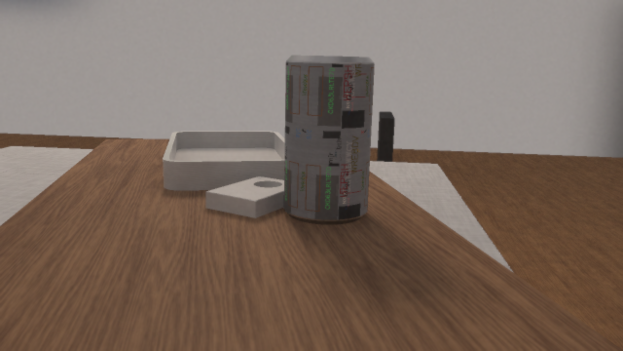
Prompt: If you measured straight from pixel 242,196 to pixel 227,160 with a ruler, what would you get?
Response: 86 mm

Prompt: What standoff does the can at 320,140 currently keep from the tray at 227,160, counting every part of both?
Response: 57 mm

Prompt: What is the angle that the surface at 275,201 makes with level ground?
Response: 90°

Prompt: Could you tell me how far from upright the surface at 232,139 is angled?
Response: 0°

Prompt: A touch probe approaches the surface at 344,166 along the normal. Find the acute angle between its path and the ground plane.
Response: 0°

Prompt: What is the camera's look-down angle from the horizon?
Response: 12°

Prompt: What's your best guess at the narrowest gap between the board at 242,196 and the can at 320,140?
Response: 5 mm

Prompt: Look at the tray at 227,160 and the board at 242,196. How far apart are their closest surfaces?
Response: 7 mm

